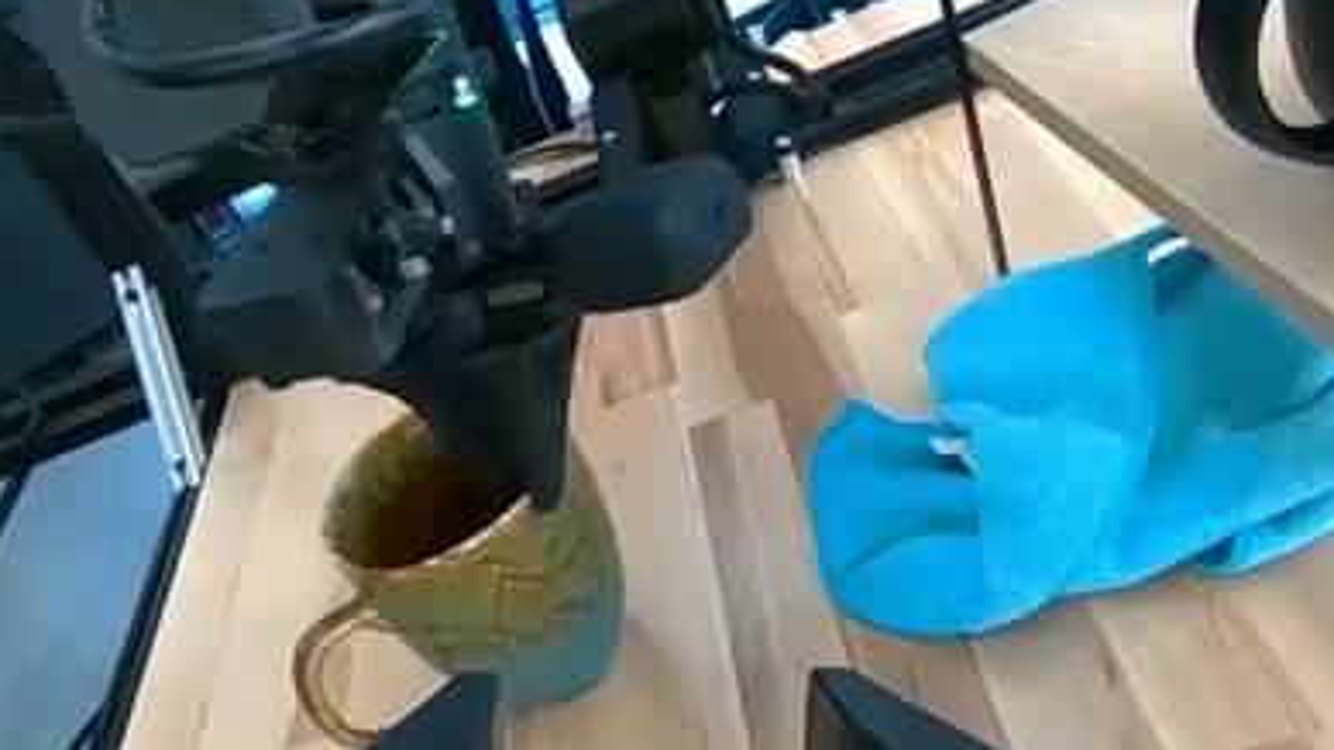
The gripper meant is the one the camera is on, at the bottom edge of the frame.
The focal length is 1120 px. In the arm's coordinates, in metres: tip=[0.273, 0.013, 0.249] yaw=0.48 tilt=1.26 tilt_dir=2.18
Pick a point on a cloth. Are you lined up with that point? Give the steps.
Cloth: at (1129, 455)
Spot straight below the gripper: below the image
Error right in the image ≈ 0.123 m
Error up in the image ≈ 0.264 m
Image right, in the arm's axes = (cos(yaw), sin(yaw)) = (cos(0.48), sin(0.48)) = (0.887, 0.462)
Image up, in the arm's axes = (-sin(yaw), cos(yaw)) = (-0.462, 0.887)
Move = error right × image right + error up × image up = 0.123 × (0.887, 0.462) + 0.264 × (-0.462, 0.887) = (-0.013, 0.291) m
Target = tip + move = (0.273, 0.013) + (-0.013, 0.291) = (0.260, 0.304) m
Distance to move = √((-0.013)² + 0.291²) = 0.291 m
Lined up (within 0.02 m)? 0.291 ≥ 0.02, so no
